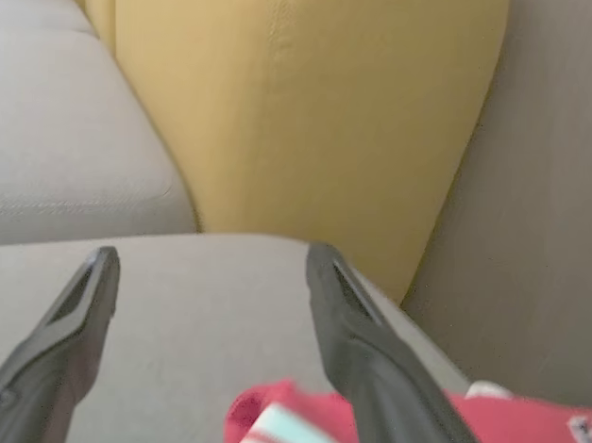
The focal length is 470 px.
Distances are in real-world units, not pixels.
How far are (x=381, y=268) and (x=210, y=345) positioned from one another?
395mm

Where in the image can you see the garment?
[507, 439]

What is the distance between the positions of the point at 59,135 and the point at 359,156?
38.1cm

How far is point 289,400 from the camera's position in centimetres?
15.8

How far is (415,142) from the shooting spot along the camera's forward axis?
0.556 meters

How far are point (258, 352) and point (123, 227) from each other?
291 mm

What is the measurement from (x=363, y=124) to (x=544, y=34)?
0.666ft

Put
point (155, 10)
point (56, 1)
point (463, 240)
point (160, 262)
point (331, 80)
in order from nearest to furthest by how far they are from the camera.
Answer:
point (160, 262)
point (331, 80)
point (463, 240)
point (155, 10)
point (56, 1)

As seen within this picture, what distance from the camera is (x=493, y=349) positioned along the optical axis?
0.616 m

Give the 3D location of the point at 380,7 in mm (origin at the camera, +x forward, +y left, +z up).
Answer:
(458, -77, 201)

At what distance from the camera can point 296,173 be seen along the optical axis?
517 mm

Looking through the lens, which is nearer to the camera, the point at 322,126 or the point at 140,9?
the point at 322,126

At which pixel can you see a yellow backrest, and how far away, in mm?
(309, 53), 456 mm

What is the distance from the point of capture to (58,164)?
1.674 feet

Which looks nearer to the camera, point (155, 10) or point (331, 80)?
point (331, 80)

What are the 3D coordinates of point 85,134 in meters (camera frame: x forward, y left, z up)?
(0.589, 0.281, 0.118)

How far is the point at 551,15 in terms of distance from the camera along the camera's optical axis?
518 millimetres

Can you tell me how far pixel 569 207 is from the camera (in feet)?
1.716

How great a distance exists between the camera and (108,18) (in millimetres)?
1484
